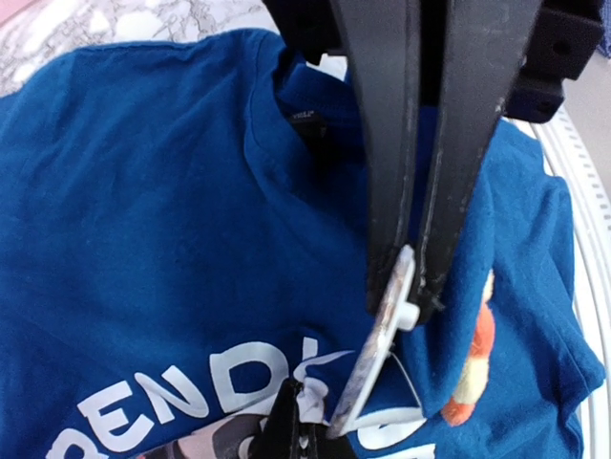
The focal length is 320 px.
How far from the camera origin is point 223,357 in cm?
11.7

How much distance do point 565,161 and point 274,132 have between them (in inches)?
10.59

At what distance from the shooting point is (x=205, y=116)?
157 millimetres

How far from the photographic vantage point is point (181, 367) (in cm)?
11.3

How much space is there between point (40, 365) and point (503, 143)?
0.290 metres

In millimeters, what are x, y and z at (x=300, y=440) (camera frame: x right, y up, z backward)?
(-1, -50, -65)

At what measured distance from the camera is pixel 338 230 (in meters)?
0.131

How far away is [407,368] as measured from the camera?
0.063m

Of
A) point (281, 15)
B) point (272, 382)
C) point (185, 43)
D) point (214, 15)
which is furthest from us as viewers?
point (214, 15)

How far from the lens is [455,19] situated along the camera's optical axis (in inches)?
1.82

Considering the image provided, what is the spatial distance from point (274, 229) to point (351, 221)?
0.107 feet

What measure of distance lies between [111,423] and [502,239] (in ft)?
0.689

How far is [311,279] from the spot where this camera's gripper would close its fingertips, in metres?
0.047

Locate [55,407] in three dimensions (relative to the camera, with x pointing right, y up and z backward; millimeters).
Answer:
(-107, -80, -98)

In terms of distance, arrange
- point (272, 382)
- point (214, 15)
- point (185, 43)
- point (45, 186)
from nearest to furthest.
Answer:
point (272, 382) → point (45, 186) → point (185, 43) → point (214, 15)

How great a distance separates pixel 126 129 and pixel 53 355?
0.118 m

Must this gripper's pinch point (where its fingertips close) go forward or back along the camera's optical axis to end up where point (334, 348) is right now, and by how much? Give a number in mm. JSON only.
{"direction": "forward", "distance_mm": 23}

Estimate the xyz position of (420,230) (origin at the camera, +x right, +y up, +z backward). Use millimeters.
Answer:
(21, -1, -55)

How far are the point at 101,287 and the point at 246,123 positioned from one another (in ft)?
0.332

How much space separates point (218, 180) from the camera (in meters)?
0.146

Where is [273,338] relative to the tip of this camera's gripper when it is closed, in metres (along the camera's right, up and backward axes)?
(-0.012, 0.009, -0.028)

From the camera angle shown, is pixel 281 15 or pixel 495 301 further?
pixel 495 301

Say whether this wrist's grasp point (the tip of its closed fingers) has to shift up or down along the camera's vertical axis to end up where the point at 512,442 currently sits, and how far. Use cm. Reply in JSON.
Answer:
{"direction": "down", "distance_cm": 5.0}

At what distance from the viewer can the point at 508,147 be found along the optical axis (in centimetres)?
18.8

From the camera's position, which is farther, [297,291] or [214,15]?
[214,15]

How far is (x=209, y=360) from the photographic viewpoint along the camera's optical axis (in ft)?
0.381

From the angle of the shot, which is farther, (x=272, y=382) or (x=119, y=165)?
(x=119, y=165)
